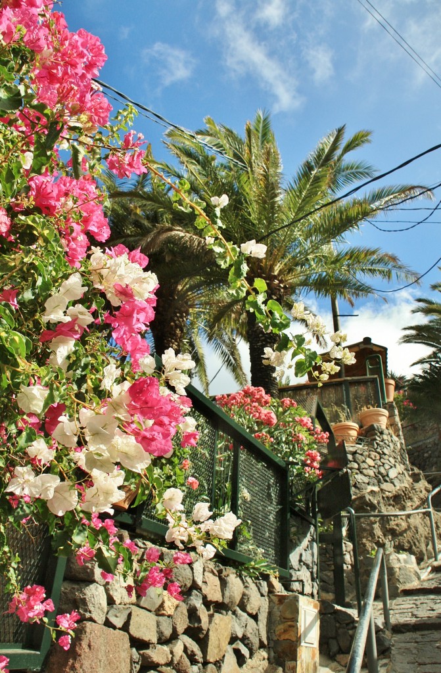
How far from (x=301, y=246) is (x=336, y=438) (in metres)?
4.57

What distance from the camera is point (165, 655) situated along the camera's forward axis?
333 centimetres

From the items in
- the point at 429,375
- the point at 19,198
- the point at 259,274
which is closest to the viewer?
the point at 19,198

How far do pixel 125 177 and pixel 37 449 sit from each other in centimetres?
124

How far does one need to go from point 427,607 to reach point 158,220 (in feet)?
28.2

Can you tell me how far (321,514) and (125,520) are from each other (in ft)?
14.5

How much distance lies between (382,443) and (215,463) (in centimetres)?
1009

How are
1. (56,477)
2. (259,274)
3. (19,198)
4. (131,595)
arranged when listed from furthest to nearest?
(259,274) → (131,595) → (19,198) → (56,477)

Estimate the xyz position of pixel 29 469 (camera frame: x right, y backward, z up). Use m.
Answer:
(-0.47, -1.44, -0.33)

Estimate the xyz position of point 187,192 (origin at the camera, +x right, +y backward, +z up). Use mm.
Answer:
(-154, -2727, 675)

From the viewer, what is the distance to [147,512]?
140 inches

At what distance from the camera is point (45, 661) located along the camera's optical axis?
2635 millimetres

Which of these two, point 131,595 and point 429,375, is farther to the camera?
point 429,375

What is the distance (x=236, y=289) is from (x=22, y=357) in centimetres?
128

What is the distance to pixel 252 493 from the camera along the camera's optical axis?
5121mm

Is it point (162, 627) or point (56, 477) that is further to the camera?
point (162, 627)

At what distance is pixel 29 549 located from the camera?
2715 mm

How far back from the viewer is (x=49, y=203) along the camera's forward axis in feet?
5.62

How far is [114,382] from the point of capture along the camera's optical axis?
5.55 ft

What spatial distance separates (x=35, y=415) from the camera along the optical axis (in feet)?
4.97

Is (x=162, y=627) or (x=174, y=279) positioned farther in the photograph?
(x=174, y=279)

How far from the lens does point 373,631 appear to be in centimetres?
431

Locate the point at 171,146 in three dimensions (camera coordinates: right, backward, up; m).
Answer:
(-0.93, -10.96, 3.58)
